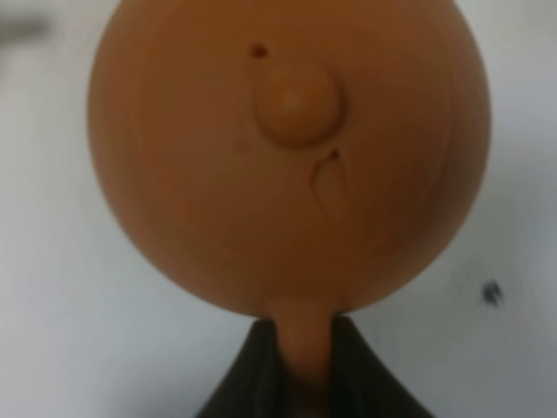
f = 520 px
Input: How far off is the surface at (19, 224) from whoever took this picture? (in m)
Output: 0.146 m
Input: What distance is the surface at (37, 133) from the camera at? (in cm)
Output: 14.9 cm
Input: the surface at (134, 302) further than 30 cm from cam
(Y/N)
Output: N
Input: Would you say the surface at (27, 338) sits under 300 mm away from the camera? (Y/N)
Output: Y
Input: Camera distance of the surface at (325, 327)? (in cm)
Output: 10.7 cm
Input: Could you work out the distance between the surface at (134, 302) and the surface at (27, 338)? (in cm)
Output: 2.9 cm
